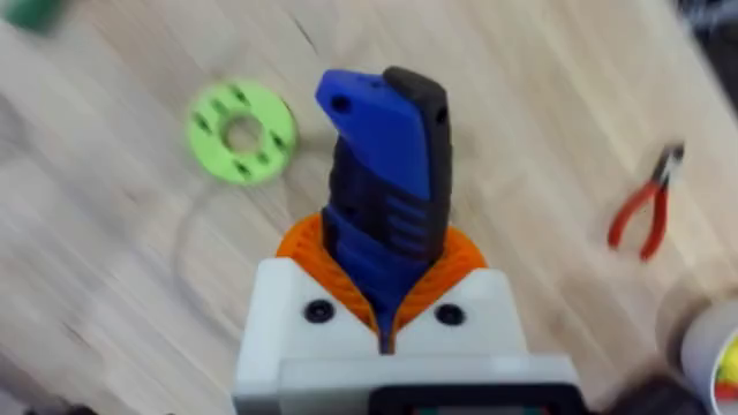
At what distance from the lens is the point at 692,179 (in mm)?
466

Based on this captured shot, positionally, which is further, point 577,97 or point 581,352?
point 581,352

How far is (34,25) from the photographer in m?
0.331

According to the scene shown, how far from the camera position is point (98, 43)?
35.2 cm

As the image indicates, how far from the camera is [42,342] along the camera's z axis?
382mm

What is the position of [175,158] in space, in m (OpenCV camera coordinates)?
(-0.176, -0.038, 0.375)

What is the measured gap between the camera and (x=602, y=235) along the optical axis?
459 mm

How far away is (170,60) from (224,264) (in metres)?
0.187

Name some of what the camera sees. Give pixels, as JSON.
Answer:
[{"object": "screwdriver", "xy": [386, 186]}]

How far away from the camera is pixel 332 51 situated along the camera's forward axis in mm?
384

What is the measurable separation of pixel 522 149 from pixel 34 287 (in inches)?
18.64

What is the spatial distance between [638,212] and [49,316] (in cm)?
59.5

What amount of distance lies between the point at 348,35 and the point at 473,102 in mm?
135

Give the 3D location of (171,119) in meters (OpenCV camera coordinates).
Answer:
(-0.178, -0.072, 0.369)

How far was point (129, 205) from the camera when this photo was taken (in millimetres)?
374

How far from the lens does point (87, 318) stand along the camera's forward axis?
0.384 m

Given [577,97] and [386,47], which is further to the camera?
[577,97]

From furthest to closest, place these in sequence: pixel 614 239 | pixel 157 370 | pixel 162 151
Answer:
pixel 614 239 → pixel 157 370 → pixel 162 151
